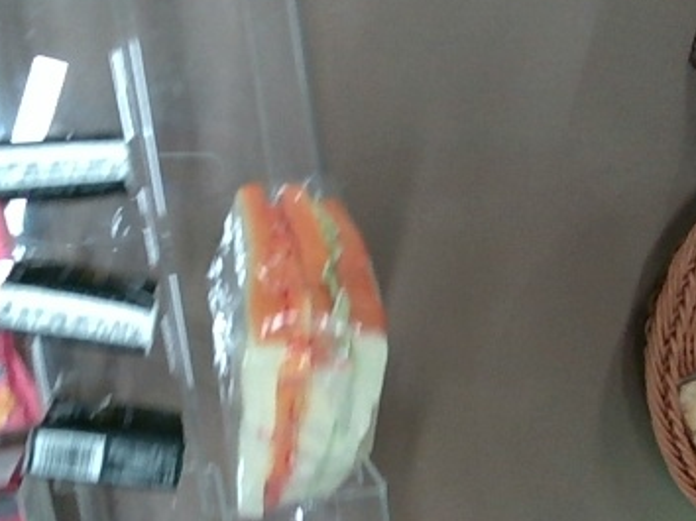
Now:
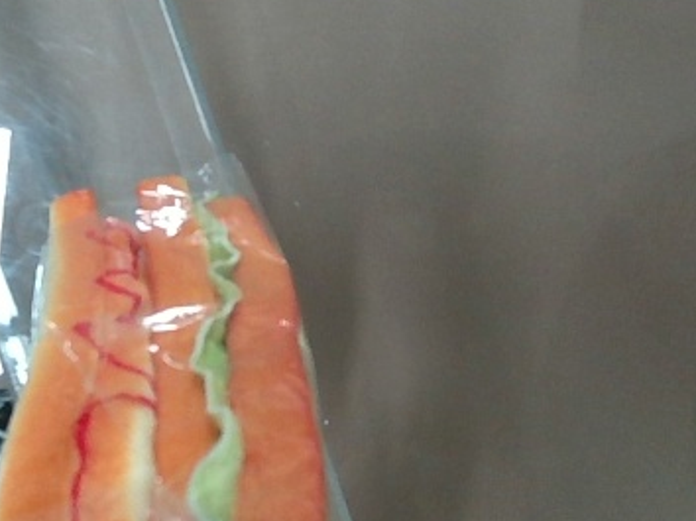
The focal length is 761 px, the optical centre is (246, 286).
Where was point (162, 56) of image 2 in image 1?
[266, 62]
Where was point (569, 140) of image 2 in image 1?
[548, 176]
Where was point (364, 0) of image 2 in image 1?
[419, 47]
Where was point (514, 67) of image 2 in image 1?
[518, 115]
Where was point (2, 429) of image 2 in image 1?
[147, 298]
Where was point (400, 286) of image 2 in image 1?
[405, 259]
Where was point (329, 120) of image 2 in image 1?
[377, 130]
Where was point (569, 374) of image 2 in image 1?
[515, 346]
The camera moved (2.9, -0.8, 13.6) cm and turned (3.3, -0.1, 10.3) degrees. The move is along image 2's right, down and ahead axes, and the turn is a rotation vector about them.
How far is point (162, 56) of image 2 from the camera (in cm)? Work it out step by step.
In image 1: (266, 62)
Lens distortion: small
Corrected for the turn = (266, 62) rotated by (-3.3, 0.1, -10.3) degrees = (231, 109)
Shift in x = 231 - 162 = 69 px
Pixels from centre = 231 - 246 = -15 px
Depth = (focal length * move right - pixels from centre * move ahead) / shift = (761 * 2.9 - (-15) * 13.6) / 69 = (2206.9 - (-204)) / 69 = 2410.9 / 69 = 34.9 cm
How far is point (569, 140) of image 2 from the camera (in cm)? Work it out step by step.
In image 1: (548, 176)
Lens distortion: small
Corrected for the turn = (548, 176) rotated by (-3.3, 0.1, -10.3) degrees = (526, 168)
Shift in x = 526 - 569 = -43 px
Pixels from centre = 526 - 246 = 280 px
Depth = (focal length * move right - pixels from centre * move ahead) / shift = (761 * 2.9 - 280 * 13.6) / (-43) = (2206.9 - 3808) / (-43) = -1601.1 / (-43) = 37.2 cm
